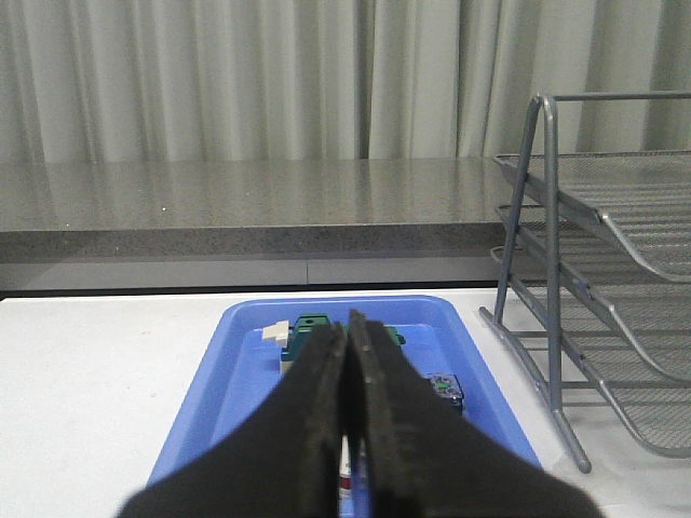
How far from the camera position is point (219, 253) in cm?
72.2

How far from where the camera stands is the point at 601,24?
121.9 centimetres

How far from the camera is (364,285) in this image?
0.75 m

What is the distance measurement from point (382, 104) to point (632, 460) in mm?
977

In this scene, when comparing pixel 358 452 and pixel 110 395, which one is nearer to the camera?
pixel 358 452

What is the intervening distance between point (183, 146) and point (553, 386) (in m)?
1.07

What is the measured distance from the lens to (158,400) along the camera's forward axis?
0.49 m

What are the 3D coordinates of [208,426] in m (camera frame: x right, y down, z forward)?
(-0.113, 0.157, 0.436)

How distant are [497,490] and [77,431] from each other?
48.2 centimetres

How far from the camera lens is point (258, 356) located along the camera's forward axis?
0.56 m

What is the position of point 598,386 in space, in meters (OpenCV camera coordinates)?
(0.182, 0.109, 0.385)

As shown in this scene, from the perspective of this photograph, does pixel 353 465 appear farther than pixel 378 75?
No

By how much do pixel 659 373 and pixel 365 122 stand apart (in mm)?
1045

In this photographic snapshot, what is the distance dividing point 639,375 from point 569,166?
26.7 cm

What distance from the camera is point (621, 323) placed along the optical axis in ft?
1.13

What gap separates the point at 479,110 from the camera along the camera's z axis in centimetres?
125.0

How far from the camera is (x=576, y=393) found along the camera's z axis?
486mm

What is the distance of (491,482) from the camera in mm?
61

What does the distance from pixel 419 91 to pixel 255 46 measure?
1.296 ft

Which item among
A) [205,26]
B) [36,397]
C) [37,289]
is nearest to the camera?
[36,397]

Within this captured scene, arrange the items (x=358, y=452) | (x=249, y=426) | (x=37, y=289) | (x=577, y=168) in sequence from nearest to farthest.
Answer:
(x=249, y=426)
(x=358, y=452)
(x=577, y=168)
(x=37, y=289)

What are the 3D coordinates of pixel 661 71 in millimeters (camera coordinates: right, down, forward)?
(733, -380, 1242)

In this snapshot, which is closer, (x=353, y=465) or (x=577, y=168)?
(x=353, y=465)
